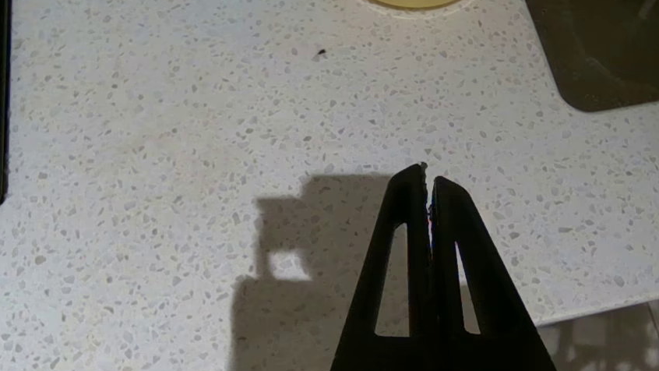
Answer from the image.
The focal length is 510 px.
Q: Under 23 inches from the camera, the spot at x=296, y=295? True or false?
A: true
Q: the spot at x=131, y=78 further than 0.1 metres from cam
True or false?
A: true
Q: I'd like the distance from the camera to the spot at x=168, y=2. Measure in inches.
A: roughly 12.0 inches
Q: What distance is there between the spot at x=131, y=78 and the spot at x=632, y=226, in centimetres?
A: roughly 27.4 centimetres
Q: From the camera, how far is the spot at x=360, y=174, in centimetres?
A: roughly 25.9 centimetres
